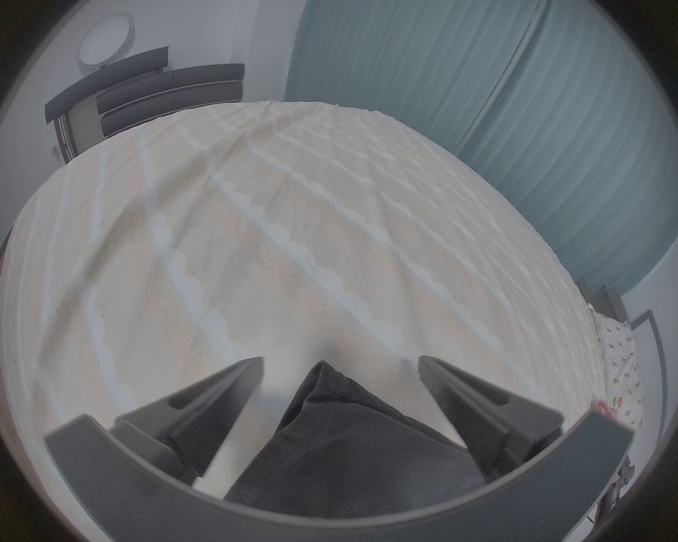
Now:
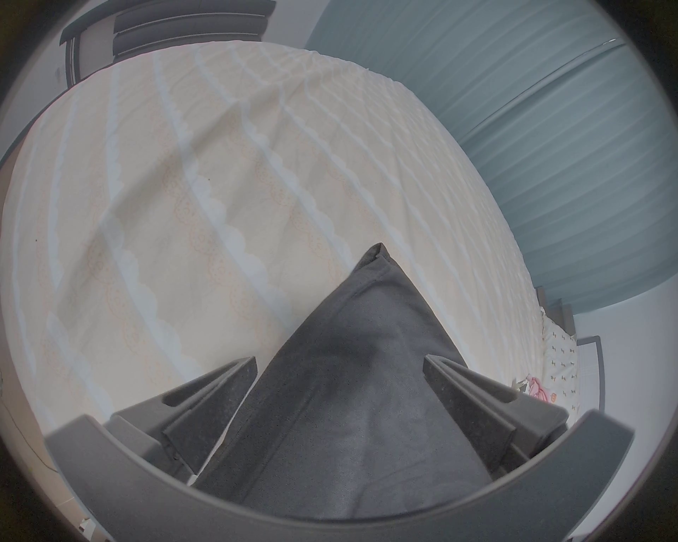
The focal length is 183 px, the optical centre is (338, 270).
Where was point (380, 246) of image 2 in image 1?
[352, 379]
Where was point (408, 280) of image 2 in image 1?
[412, 423]
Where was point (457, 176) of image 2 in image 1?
[465, 192]
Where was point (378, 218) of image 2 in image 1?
[350, 316]
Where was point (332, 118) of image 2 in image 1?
[279, 170]
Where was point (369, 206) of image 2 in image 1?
[333, 299]
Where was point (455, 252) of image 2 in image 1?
[491, 309]
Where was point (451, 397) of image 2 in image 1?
on the gripper
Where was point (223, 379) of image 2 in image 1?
on the gripper
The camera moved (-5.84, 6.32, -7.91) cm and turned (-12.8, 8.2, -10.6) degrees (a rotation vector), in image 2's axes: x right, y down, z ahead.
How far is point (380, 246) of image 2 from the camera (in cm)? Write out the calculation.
In image 1: (352, 379)
Lens distortion: too large to triangulate
Depth by eye ~ 18.3 cm
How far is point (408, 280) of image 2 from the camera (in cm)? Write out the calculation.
In image 1: (412, 423)
Lens distortion: too large to triangulate
Depth by eye ~ 18.5 cm
